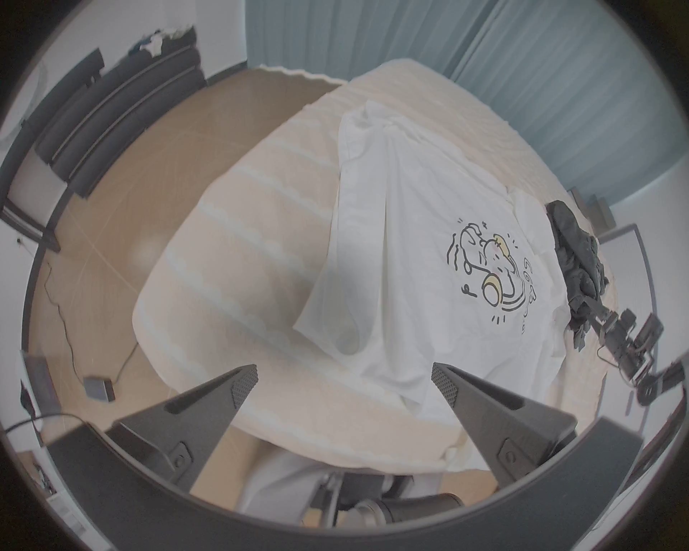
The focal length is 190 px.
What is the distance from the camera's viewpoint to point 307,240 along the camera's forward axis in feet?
0.675

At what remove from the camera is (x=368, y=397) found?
0.174 meters

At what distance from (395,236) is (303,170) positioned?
0.510ft

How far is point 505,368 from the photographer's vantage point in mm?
221

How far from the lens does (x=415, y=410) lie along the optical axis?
179 millimetres

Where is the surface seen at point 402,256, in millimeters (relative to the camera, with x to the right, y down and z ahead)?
(74, -24, 225)

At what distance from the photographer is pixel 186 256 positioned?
172 millimetres

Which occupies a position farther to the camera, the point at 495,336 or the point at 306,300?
the point at 495,336

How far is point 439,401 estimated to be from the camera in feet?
0.613

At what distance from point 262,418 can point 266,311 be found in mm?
111

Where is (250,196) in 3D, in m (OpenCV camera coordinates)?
(-0.117, -0.099, 0.208)

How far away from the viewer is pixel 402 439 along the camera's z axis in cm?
16.7

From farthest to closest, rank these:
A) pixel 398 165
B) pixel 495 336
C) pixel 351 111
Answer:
1. pixel 351 111
2. pixel 398 165
3. pixel 495 336

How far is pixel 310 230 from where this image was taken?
0.210 metres

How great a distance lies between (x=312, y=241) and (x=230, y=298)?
0.352 ft

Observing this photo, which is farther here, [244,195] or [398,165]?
[398,165]

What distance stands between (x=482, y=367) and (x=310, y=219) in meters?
0.310

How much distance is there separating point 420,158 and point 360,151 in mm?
121

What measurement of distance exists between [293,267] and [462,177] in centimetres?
36.8

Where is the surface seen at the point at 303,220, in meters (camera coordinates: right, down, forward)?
(-0.047, -0.066, 0.212)

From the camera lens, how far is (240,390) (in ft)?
0.252

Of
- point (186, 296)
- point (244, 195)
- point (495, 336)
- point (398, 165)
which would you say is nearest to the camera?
point (186, 296)

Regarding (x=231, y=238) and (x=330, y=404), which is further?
(x=231, y=238)
